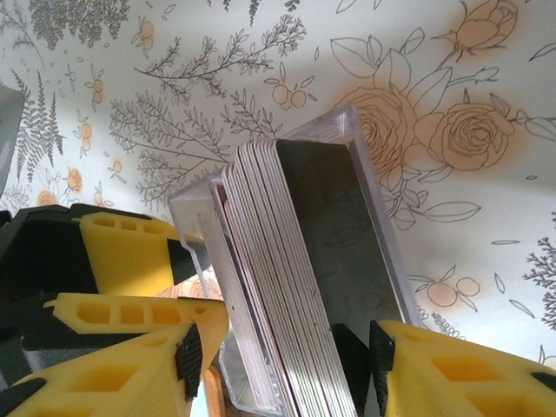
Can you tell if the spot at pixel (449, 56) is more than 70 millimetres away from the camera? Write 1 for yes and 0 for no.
1
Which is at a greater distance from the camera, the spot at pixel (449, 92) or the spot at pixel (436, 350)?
the spot at pixel (449, 92)
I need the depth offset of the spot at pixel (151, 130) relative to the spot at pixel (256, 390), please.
80 millimetres
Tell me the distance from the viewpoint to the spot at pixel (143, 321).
115 millimetres
